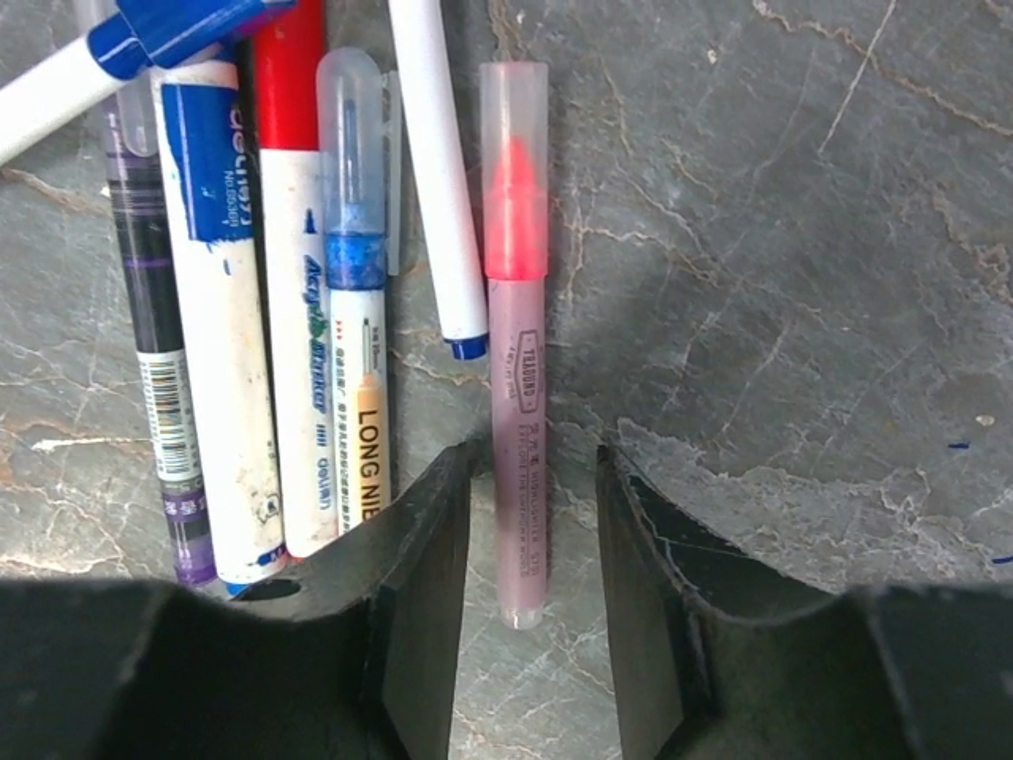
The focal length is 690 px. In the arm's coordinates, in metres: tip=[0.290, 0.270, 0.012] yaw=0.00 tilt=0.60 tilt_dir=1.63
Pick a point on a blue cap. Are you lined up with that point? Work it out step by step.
Blue cap: at (160, 30)
Where the gripper would land if lowered vertically: (533, 459)
Error right in the image ~ -0.059 m
Error up in the image ~ 0.082 m
Image right, in the arm's axes = (cos(yaw), sin(yaw)) = (cos(0.00), sin(0.00)) = (1.000, 0.000)
Image up, in the arm's axes = (-sin(yaw), cos(yaw)) = (0.000, 1.000)
Move = error right * image right + error up * image up = -0.059 * (1.000, 0.000) + 0.082 * (0.000, 1.000) = (-0.059, 0.082) m
New position = tip + move = (0.290, 0.270) + (-0.059, 0.082) = (0.231, 0.352) m
Distance to move = sqrt((-0.059)**2 + 0.082**2) = 0.101 m
Lined up (within 0.02 m)? 0.101 >= 0.02, so no
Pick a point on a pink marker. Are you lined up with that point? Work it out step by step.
Pink marker: at (513, 83)
Where the gripper would land if lowered vertically: (533, 459)
Error right in the image ~ -0.003 m
Error up in the image ~ 0.075 m
Image right, in the arm's axes = (cos(yaw), sin(yaw)) = (cos(0.00), sin(0.00)) = (1.000, 0.000)
Image up, in the arm's axes = (-sin(yaw), cos(yaw)) = (0.000, 1.000)
Move = error right * image right + error up * image up = -0.003 * (1.000, 0.000) + 0.075 * (0.000, 1.000) = (-0.003, 0.075) m
New position = tip + move = (0.290, 0.270) + (-0.003, 0.075) = (0.287, 0.345) m
Distance to move = sqrt((-0.003)**2 + 0.075**2) = 0.075 m
Lined up (within 0.02 m)? 0.075 >= 0.02, so no
